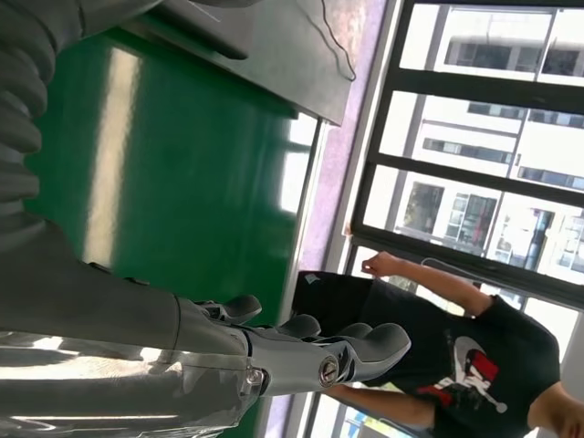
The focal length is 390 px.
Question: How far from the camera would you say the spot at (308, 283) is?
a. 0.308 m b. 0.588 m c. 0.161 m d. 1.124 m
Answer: d

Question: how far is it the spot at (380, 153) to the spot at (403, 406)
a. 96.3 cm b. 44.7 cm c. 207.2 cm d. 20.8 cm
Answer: c

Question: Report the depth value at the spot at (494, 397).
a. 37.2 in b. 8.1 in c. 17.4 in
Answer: a

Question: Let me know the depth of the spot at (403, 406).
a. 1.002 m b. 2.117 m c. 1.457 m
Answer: a

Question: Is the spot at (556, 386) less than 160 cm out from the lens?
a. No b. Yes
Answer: b

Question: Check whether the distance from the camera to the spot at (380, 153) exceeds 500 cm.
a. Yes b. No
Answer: b

